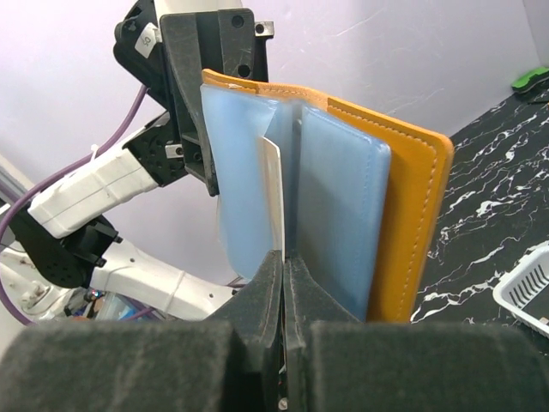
### how far away is the surface at column 263, row 314 from the camera in this shot
3.3 inches.

### Is the surface at column 470, row 79 nearer to the point the photo was taken from than the surface at column 390, row 165? Yes or no?
No.

### Compare the depth of the surface at column 471, row 316 and the surface at column 204, row 157; which is closer to the camera?
The surface at column 204, row 157.

